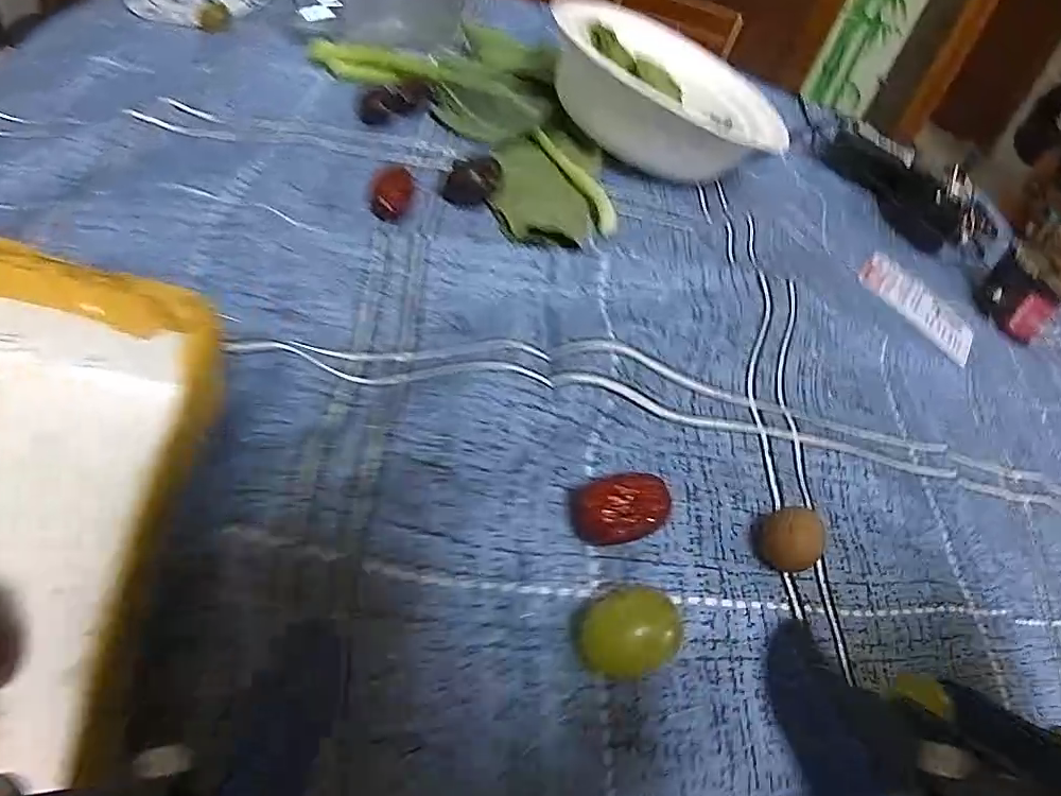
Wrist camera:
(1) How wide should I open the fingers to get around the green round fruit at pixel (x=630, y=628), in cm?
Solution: 2.7 centimetres.
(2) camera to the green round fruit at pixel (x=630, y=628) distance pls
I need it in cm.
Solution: 16.1 centimetres.
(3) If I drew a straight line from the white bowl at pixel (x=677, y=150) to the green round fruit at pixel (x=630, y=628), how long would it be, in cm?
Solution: 24.7 centimetres.
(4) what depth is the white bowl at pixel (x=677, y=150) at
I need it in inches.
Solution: 11.9 inches.
